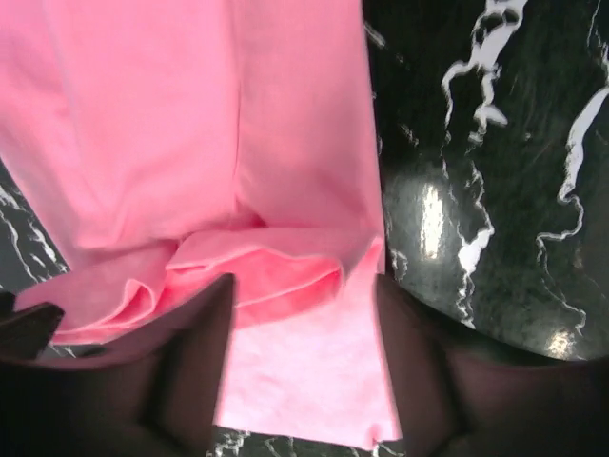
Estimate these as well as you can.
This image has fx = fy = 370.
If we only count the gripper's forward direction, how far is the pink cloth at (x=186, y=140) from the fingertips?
Approx. 7.7 cm.
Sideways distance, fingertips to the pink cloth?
Left 6.0 cm.
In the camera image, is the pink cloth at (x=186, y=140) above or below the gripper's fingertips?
Above.
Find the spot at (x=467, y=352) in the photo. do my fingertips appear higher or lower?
Higher.
